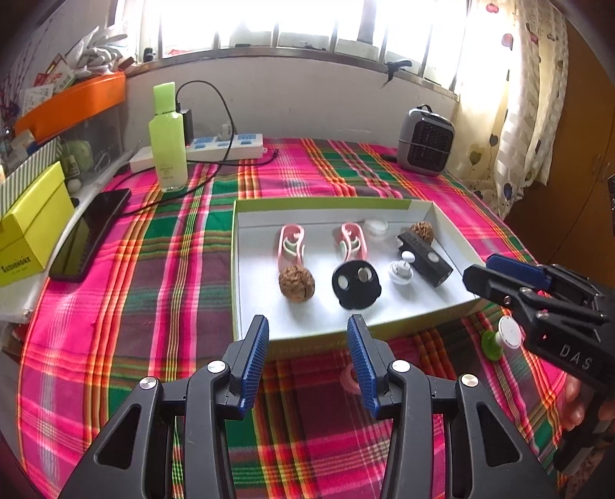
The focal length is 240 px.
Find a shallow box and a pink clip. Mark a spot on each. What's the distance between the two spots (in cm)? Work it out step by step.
Shallow box: at (255, 288), depth ≈ 19.1 cm
Pink clip: at (291, 247), depth ≈ 21.2 cm
Gap in the image plane ≈ 4.5 cm
Depth gap = 21.2 - 19.1 = 2.1 cm
Straight-line distance = √(gap in the image plane² + depth gap²) = √(4.5² + 2.1²) = 5.0 cm
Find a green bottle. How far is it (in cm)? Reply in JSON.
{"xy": [165, 127], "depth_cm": 22.1}
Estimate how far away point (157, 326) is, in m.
0.155
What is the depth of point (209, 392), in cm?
6.3
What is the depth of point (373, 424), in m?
0.126
